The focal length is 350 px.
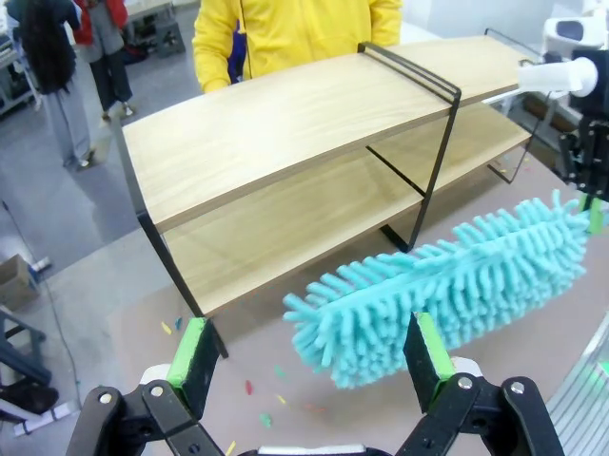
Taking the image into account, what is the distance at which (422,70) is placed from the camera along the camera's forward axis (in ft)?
1.427

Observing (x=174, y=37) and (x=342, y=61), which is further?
(x=174, y=37)

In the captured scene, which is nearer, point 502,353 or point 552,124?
point 502,353

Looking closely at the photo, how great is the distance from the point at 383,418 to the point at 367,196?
365 millimetres

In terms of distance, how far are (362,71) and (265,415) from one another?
548mm

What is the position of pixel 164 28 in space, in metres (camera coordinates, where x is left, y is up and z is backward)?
(1.677, 2.457, -3.380)

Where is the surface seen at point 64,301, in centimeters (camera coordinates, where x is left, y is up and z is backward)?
(131.3, -37.6, -154.2)

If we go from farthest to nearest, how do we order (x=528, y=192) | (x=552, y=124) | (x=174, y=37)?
(x=174, y=37) > (x=552, y=124) > (x=528, y=192)

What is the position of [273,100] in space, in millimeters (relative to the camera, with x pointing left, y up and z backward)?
(39, 169, -415)

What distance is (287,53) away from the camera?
2.199ft

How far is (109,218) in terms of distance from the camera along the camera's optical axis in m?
1.902

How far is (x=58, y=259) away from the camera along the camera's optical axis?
67.37 inches

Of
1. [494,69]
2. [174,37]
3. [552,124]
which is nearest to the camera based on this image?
[494,69]

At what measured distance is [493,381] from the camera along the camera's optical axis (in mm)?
504

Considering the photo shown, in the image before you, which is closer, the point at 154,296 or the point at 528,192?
the point at 154,296

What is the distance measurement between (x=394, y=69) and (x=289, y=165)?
27.3 cm

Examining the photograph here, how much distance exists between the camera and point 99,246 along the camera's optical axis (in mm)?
1767

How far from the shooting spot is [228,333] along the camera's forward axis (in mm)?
584

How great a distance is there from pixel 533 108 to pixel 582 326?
8.359 ft

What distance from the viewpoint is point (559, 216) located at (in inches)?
10.13

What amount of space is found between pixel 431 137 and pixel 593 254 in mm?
534

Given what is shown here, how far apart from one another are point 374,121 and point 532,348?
521mm

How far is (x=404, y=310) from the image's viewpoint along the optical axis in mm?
255
